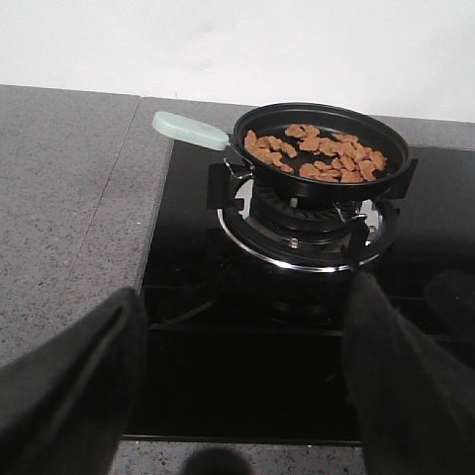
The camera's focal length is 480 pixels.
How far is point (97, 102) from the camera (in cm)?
67.0
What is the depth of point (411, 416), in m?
0.086
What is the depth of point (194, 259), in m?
0.431
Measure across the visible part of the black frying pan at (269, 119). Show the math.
Real size ≈ 21.5 cm
Opposite edges: (155, 126), (406, 168)
Size in pixels = sqrt((406 - 155)^2 + (168 - 126)^2) = 254 px
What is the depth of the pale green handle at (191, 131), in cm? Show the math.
Real size ≈ 6.1 cm
Opposite edges: (153, 120), (229, 142)
Size in pixels = sqrt((229 - 153)^2 + (142 - 120)^2) = 79 px
Distance from the camera = focal length * real size / size in pixels = 480 * 6.1 / 79 = 37.1 cm
